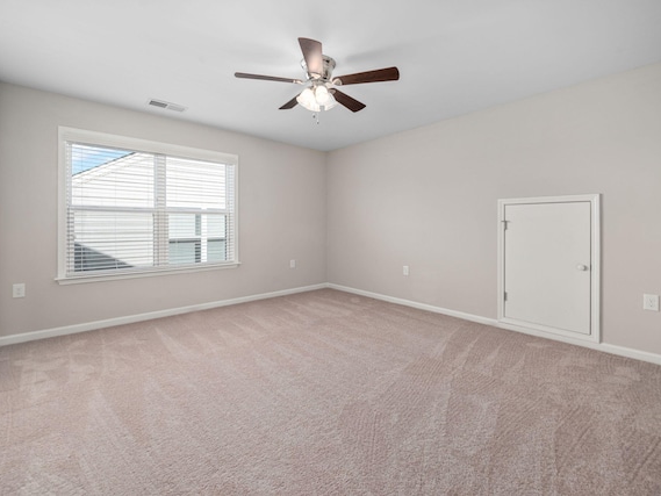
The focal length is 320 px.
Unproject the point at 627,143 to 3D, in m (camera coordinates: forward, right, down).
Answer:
(2.81, 2.60, -0.91)

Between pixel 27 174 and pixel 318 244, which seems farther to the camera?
pixel 318 244

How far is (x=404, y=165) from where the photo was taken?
457 centimetres

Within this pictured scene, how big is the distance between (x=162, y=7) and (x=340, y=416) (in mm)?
2771

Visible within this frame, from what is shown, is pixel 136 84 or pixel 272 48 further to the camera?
pixel 136 84

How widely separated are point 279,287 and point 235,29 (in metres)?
3.70

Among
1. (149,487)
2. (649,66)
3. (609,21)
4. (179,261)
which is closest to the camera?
(149,487)

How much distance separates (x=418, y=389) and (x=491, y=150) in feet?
9.24

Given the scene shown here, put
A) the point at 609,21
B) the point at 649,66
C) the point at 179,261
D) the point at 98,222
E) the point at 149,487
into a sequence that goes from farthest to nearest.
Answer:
1. the point at 179,261
2. the point at 98,222
3. the point at 649,66
4. the point at 609,21
5. the point at 149,487

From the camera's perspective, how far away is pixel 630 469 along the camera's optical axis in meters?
1.51

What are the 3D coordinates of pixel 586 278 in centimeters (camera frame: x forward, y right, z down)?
(304, 242, 29)

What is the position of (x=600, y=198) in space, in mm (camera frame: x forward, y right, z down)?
(2953, 2473, -459)

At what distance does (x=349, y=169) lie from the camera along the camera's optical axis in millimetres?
5396

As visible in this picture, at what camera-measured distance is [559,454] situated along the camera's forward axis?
162cm

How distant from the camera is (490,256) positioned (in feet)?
12.2

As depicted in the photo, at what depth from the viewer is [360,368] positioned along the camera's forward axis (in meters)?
2.60

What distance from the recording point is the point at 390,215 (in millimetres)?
4794

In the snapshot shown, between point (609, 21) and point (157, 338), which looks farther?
point (157, 338)

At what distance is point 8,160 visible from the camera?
3.02 metres

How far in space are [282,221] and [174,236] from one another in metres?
1.67

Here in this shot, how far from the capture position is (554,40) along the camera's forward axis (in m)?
2.34

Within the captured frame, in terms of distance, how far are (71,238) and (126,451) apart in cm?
271

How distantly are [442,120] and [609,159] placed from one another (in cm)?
180
